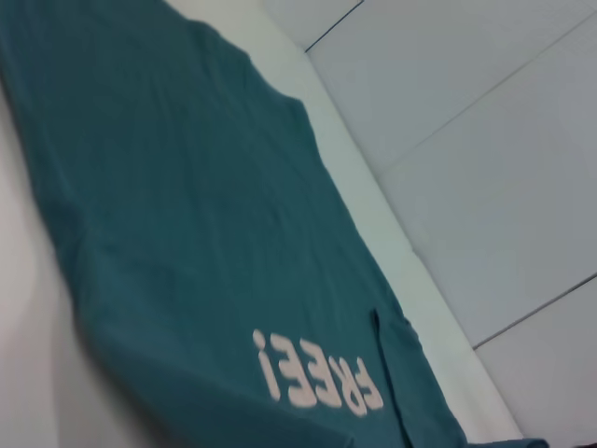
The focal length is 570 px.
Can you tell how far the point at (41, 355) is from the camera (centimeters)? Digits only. 24.7
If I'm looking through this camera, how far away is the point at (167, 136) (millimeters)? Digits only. 465
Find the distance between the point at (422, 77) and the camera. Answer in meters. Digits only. 1.157
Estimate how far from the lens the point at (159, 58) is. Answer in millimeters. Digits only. 552
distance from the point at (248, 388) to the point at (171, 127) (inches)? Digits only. 9.5
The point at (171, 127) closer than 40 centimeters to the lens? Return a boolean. False
